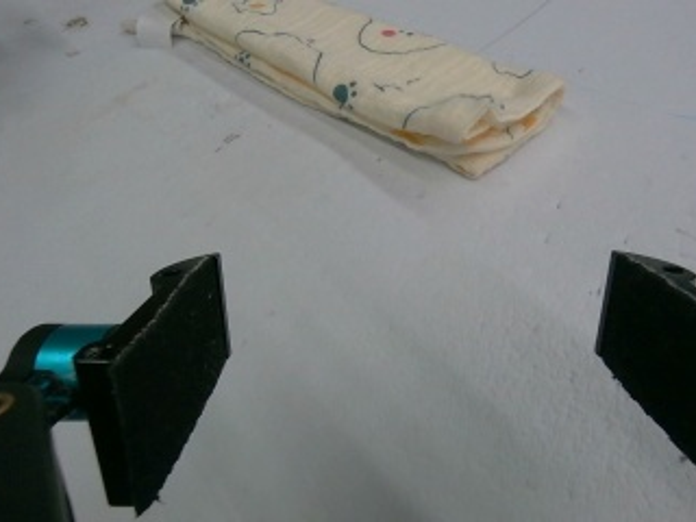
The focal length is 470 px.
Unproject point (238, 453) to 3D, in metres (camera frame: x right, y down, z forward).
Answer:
(-0.034, 0.059, 0.147)

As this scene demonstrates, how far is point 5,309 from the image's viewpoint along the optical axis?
0.659ft

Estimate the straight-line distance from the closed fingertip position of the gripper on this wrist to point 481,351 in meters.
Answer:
0.057

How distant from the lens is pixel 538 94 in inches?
7.88

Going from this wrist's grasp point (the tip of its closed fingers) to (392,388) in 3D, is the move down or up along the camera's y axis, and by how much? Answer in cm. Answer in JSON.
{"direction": "down", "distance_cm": 3.4}

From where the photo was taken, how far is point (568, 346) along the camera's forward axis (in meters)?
0.150

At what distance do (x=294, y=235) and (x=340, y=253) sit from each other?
2.3 cm

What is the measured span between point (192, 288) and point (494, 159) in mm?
154

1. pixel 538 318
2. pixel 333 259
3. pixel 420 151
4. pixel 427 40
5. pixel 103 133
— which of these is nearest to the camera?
pixel 538 318

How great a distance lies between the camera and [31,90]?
1.054ft

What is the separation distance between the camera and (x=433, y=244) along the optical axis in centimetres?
18.4

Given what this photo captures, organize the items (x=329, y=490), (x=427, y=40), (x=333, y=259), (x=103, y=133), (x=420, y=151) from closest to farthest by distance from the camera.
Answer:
(x=329, y=490) < (x=333, y=259) < (x=420, y=151) < (x=427, y=40) < (x=103, y=133)

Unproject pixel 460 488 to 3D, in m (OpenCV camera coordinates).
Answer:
(0.031, 0.063, 0.130)

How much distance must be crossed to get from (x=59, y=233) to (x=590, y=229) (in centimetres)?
23.3

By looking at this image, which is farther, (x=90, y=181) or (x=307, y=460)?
(x=90, y=181)

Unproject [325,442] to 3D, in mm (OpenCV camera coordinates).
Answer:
(-7, 55, 144)

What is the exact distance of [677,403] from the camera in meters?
0.077

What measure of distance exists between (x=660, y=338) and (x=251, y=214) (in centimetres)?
16.7

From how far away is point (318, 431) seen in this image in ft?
0.481

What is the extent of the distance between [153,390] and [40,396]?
0.050 feet

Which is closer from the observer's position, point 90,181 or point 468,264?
point 468,264

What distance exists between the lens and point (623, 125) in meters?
0.209

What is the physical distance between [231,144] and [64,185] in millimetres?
90

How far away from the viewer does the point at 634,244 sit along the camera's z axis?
169mm

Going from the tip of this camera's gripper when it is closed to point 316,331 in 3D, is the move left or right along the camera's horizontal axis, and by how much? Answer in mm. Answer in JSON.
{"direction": "left", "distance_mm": 23}

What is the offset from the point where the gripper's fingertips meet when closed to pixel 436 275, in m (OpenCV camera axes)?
(0.021, -0.001, 0.063)

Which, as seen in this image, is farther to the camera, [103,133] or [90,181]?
[103,133]
